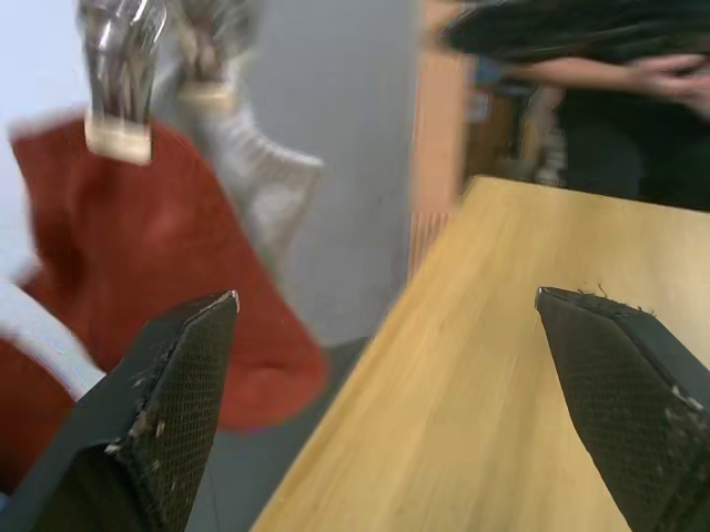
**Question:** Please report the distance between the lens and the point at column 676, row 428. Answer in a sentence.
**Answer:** Seen from the camera, the point at column 676, row 428 lies at a depth of 60 millimeters.

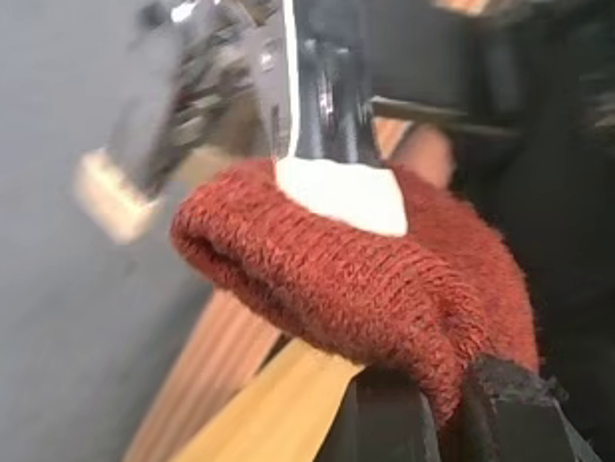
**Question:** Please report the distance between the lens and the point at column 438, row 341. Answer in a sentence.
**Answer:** Seen from the camera, the point at column 438, row 341 lies at a depth of 80 millimeters.

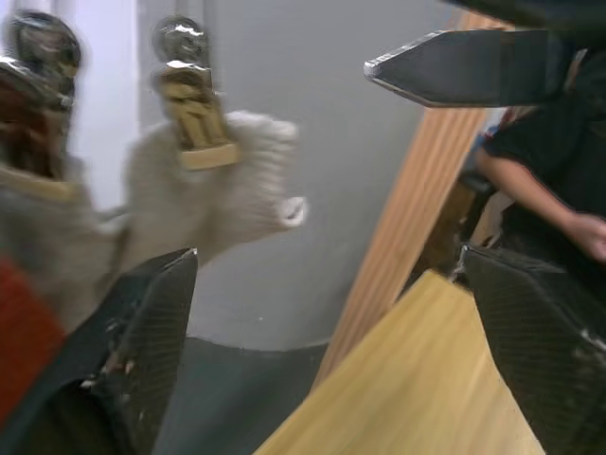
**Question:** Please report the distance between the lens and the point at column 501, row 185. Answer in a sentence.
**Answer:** Seen from the camera, the point at column 501, row 185 lies at a depth of 876 millimeters.

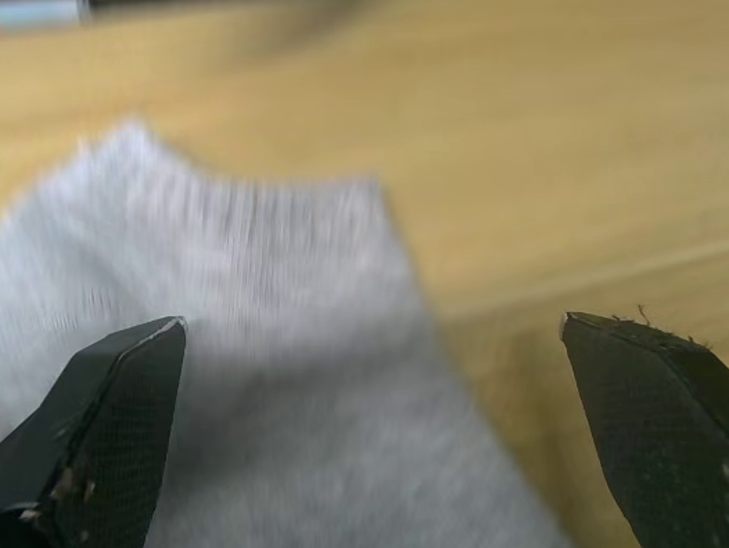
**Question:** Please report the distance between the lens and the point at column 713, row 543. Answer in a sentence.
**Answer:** Seen from the camera, the point at column 713, row 543 lies at a depth of 65 millimeters.

